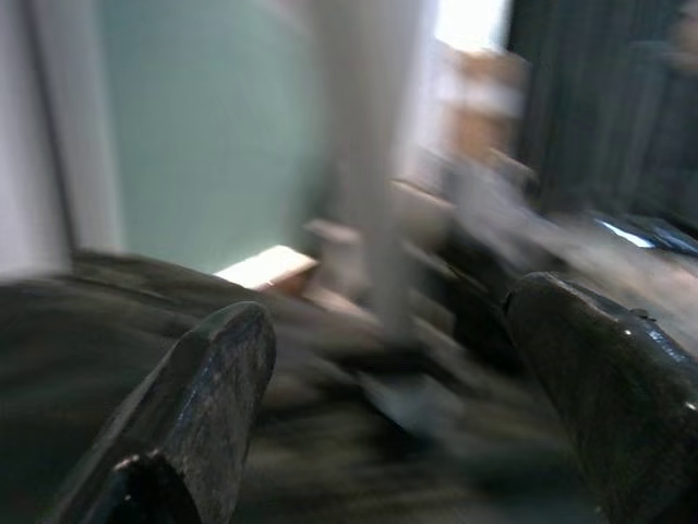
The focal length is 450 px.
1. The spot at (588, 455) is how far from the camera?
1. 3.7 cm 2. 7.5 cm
2.
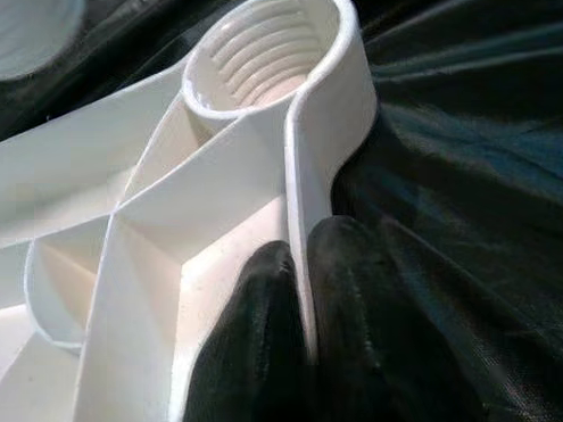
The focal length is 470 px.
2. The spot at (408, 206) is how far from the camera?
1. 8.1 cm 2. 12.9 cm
2.
